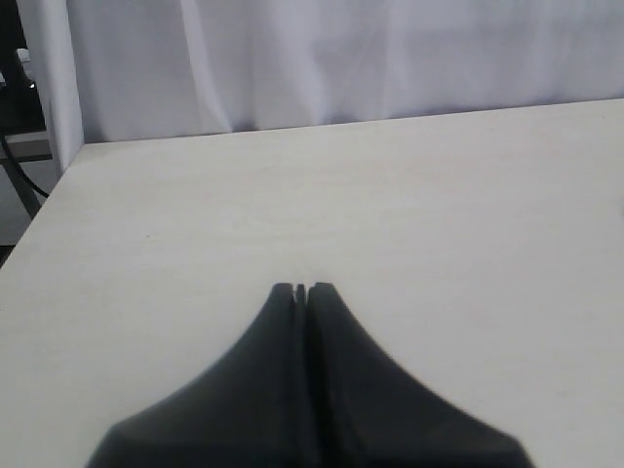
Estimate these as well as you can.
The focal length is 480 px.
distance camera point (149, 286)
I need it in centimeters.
The camera is 41.8 centimeters from point (149, 286).
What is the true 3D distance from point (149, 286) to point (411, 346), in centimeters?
About 22.7 centimeters, straight-line.
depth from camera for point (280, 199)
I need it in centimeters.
Around 52.6 centimeters.
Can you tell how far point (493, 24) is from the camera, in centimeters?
I'd estimate 64.2 centimeters.
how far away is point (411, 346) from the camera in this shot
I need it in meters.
Around 0.347 meters.
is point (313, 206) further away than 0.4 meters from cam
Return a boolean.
true
